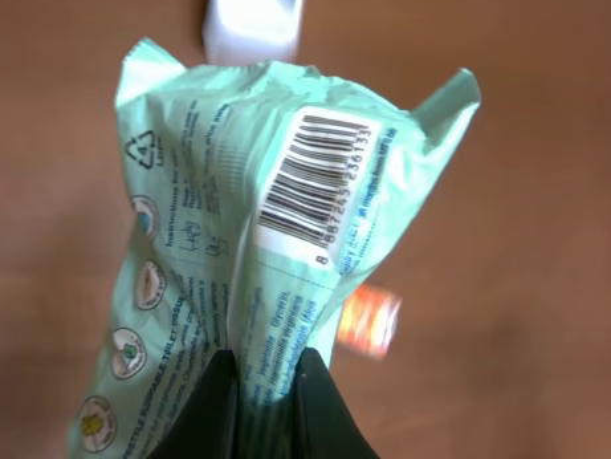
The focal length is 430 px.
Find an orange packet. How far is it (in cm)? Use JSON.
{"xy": [371, 305], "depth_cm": 43.8}
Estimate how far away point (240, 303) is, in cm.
8.4
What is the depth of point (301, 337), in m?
0.08
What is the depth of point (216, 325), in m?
0.09
